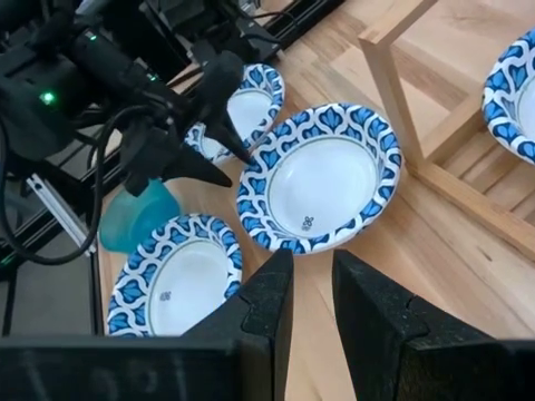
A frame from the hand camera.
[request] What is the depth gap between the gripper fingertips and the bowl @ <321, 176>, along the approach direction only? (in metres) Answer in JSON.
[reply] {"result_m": 0.310}
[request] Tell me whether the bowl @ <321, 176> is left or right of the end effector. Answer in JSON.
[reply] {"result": "right"}
